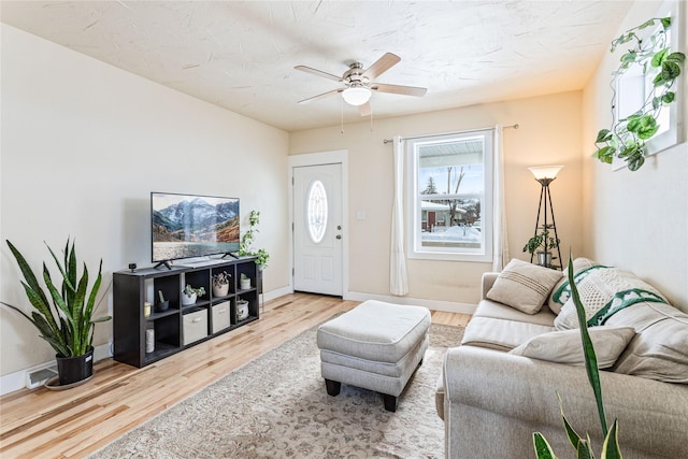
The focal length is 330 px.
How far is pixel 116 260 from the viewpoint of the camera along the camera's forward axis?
2.87 m

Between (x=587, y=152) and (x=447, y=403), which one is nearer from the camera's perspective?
(x=447, y=403)

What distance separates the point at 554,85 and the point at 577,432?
3.39m

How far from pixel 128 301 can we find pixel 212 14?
2.22 metres

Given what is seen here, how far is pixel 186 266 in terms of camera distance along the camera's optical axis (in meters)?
3.07

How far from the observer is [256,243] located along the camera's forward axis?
14.6 ft

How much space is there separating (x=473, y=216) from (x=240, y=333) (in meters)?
3.00

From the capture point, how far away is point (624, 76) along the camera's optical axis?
7.02ft

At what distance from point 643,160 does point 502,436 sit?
162cm

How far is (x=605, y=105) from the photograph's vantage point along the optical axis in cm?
257

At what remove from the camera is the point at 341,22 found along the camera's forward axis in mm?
2211

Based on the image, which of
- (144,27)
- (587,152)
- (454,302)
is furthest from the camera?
(454,302)

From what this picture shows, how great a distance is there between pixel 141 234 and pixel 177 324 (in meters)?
0.91

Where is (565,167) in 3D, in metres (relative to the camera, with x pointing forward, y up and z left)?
(3.51, 0.67, -2.38)

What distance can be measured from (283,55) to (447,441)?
2.78 metres

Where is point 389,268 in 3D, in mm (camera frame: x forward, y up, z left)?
(4387, -519, -613)

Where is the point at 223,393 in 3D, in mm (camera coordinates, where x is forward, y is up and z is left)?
(2186, -1100, 808)

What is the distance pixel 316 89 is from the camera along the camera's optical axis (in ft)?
11.1

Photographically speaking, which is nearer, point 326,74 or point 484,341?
point 484,341

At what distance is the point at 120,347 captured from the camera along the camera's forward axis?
269 cm

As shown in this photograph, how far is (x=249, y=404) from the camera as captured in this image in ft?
6.77

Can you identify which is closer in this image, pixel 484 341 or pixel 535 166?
pixel 484 341

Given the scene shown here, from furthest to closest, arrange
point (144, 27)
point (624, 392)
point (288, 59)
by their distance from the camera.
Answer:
point (288, 59) > point (144, 27) > point (624, 392)
